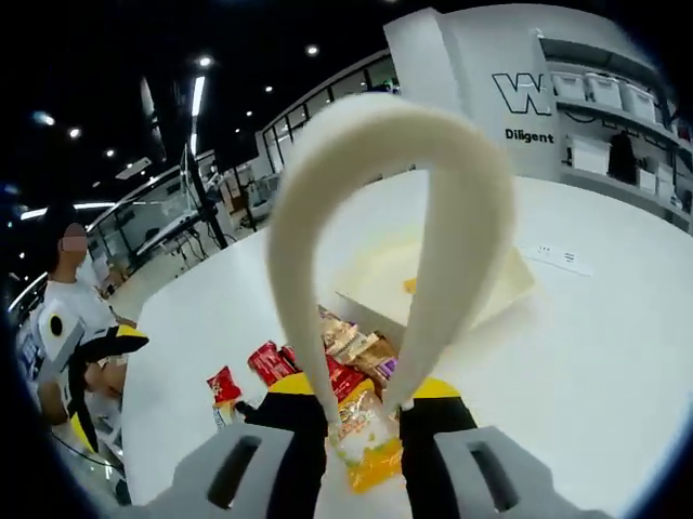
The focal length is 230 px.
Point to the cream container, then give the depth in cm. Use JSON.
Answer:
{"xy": [509, 292], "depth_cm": 18.0}

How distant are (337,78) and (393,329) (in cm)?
445.8

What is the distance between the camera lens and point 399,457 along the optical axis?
0.100m

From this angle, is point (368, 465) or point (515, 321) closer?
point (368, 465)

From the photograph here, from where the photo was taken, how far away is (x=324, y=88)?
3292mm

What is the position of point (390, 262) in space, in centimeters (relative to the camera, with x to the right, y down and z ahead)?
(4.0, -1.0, 28.7)

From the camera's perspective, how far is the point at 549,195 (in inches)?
17.62

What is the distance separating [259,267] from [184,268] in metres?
3.608

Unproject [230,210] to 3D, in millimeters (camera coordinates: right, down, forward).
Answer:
(-2601, -1219, 3985)

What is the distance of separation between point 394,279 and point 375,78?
384.0cm

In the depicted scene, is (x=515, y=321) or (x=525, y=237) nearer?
(x=515, y=321)

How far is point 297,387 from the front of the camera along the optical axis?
0.083m

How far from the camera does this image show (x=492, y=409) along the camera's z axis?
118 millimetres

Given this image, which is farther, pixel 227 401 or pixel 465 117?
pixel 465 117

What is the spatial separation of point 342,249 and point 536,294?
0.986 ft

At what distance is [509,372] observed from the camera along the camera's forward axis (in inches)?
5.42

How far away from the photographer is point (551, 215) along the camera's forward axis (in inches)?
13.45

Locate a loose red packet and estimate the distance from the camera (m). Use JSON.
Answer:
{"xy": [224, 384], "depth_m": 0.174}

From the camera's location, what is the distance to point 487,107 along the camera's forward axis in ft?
5.362

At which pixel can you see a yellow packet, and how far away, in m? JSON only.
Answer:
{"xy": [368, 454], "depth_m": 0.104}
